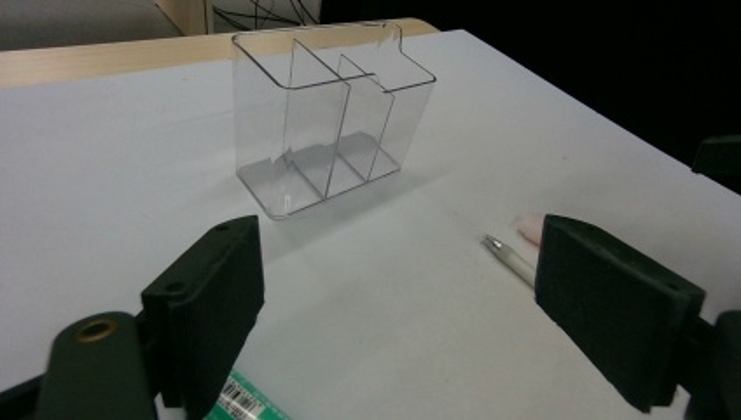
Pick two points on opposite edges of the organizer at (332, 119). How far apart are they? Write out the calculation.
True size: about 13.0 cm
Edge pixels: (236, 128), (421, 114)
Apparent size = sqrt((421 - 236)^2 + (128 - 114)^2) = 186 px
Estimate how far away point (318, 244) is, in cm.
25.3
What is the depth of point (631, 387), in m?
0.071
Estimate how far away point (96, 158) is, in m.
0.258
